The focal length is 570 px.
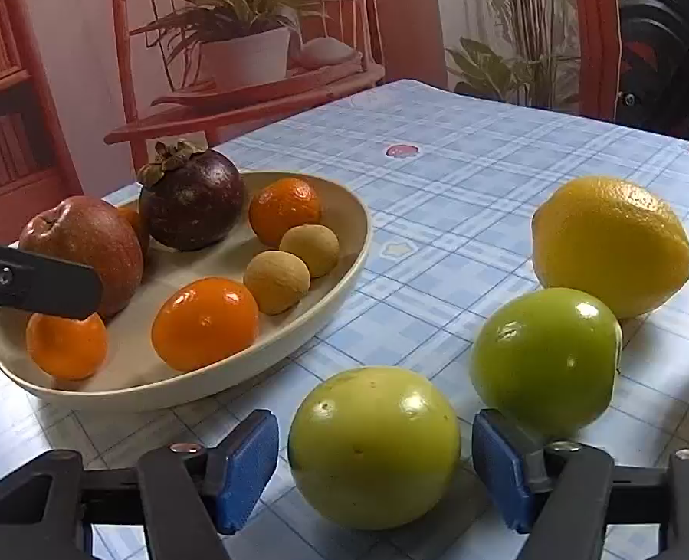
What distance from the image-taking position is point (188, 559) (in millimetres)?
63

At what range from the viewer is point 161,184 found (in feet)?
0.955

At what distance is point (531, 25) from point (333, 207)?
2.812 ft

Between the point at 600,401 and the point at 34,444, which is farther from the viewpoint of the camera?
the point at 34,444

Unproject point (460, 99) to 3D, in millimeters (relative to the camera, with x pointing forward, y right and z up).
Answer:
(522, 109, 172)

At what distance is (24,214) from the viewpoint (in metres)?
0.858

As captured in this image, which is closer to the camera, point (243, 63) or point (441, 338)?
point (441, 338)

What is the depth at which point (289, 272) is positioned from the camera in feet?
0.787

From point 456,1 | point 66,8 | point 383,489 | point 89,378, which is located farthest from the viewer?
point 456,1

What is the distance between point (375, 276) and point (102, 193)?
0.754 metres

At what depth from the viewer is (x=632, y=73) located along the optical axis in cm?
108.4

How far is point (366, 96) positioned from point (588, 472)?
54.6 cm

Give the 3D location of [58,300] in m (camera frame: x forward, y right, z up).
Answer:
(0.174, -0.095, -0.007)

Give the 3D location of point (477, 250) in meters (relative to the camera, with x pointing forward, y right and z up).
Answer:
(0.280, 0.065, 0.015)

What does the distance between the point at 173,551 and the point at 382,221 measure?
273 mm

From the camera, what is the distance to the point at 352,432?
0.142 metres

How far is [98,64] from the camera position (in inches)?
31.32

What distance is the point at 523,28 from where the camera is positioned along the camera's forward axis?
949 millimetres

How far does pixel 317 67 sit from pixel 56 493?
90.3 cm

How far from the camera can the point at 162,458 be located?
91mm

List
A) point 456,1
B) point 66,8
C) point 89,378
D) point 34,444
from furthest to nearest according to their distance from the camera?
point 456,1, point 66,8, point 89,378, point 34,444

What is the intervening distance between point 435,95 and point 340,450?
47.9 centimetres

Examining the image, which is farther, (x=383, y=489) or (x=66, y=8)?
(x=66, y=8)
